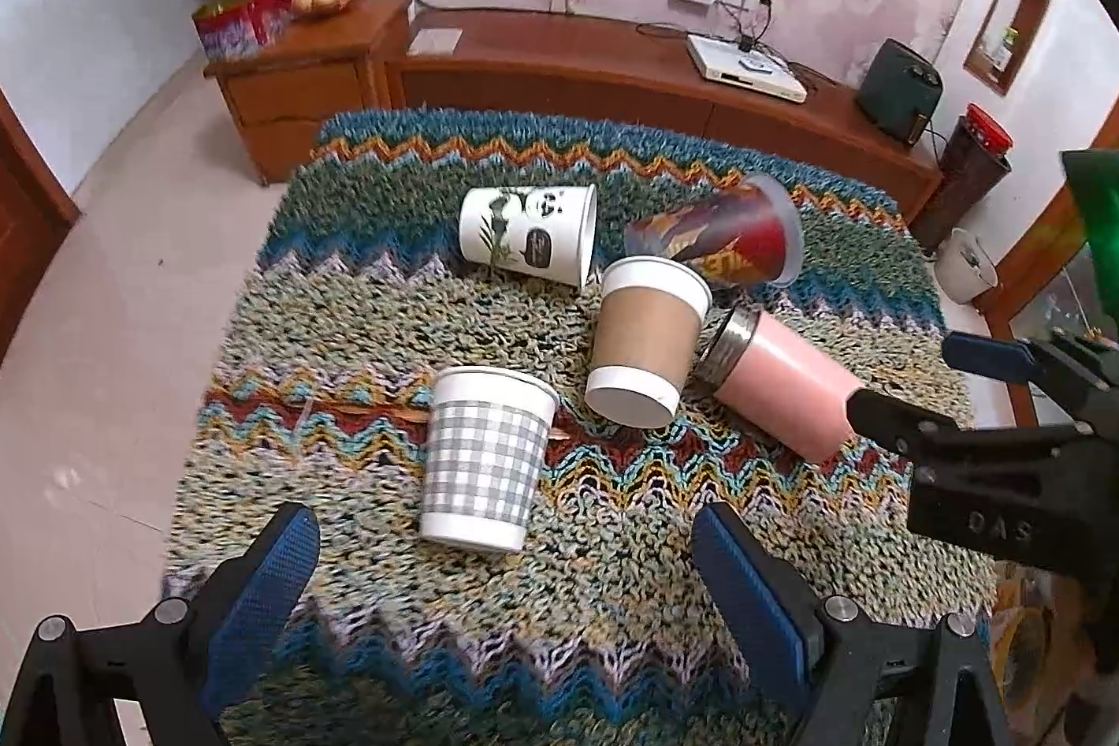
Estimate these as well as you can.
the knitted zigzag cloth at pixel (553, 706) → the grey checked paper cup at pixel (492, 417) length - 16.6 cm.
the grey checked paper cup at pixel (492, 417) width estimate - 5.8 cm.
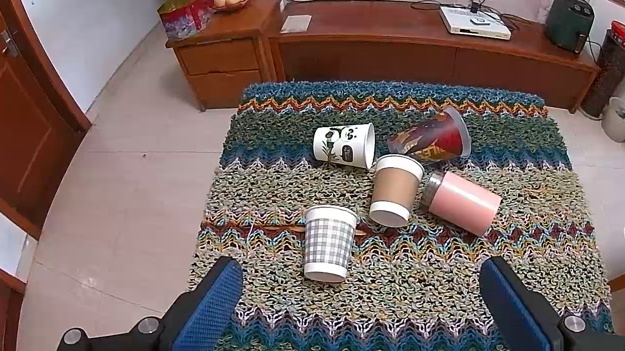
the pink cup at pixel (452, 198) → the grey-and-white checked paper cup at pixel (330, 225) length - 16.5 cm.
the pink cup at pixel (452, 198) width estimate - 6.1 cm.
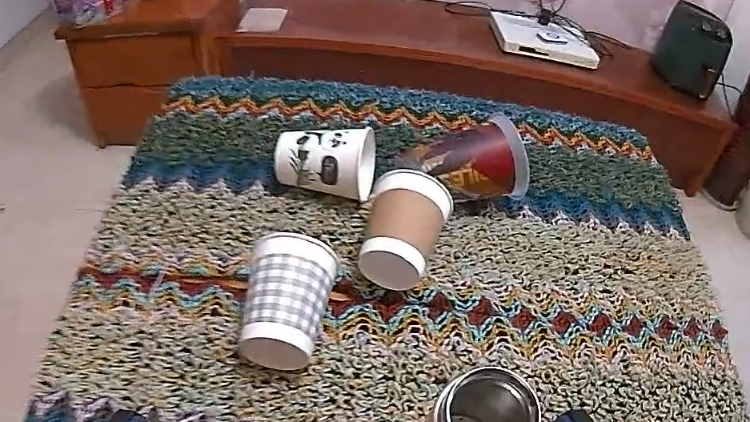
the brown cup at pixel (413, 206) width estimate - 5.7 cm.
